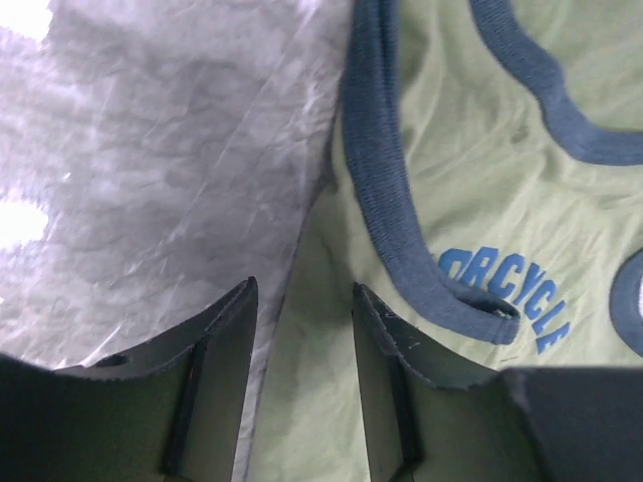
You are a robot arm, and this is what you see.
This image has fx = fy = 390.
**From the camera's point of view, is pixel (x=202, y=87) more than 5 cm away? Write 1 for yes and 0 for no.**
1

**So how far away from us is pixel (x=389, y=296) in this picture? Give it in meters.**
0.173 m or so.

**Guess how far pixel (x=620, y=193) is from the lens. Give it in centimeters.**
About 22.5 cm from the camera.

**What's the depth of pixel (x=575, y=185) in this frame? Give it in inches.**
Roughly 8.4 in.

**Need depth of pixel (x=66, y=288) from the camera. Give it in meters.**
0.130 m or so.

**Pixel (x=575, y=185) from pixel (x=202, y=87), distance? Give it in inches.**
Close to 7.8 in.

